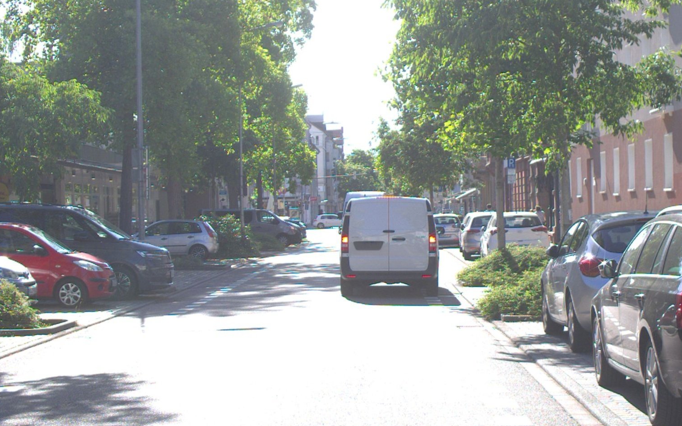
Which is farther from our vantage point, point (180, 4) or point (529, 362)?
point (180, 4)

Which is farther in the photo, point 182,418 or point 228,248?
point 228,248

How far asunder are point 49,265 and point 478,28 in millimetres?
10589

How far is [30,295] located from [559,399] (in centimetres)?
1220

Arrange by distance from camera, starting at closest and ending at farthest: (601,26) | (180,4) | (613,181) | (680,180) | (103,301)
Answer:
1. (601,26)
2. (103,301)
3. (680,180)
4. (180,4)
5. (613,181)

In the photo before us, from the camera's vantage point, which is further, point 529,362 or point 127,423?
point 529,362

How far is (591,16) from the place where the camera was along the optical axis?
20975 mm

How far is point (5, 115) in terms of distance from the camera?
108 feet

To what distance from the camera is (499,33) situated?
2101 cm

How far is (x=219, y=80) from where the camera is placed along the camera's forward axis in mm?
52277

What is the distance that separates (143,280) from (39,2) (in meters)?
18.1

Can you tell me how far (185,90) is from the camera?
4378 cm

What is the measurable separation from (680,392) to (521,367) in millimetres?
5578

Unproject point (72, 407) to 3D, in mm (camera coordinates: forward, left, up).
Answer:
(12884, 2233, -1609)

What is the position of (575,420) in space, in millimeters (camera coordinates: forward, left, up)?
(11428, -1734, -1525)

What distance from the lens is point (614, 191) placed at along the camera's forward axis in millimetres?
50715

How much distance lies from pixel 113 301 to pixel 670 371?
67.6 feet

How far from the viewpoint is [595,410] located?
1198cm

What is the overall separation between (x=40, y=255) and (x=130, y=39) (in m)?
18.5

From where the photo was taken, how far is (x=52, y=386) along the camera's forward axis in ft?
48.5

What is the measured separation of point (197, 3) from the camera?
4685 cm

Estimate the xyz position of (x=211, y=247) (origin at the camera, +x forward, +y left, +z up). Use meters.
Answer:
(53.59, 4.48, -1.18)

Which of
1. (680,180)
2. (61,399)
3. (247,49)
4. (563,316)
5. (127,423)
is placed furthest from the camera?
(247,49)
